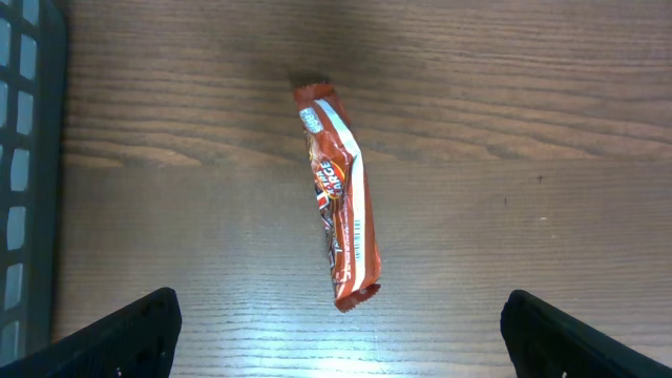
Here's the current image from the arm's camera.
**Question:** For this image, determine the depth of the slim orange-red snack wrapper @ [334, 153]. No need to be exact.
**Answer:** 26cm

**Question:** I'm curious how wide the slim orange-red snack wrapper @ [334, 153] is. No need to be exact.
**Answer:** 4cm

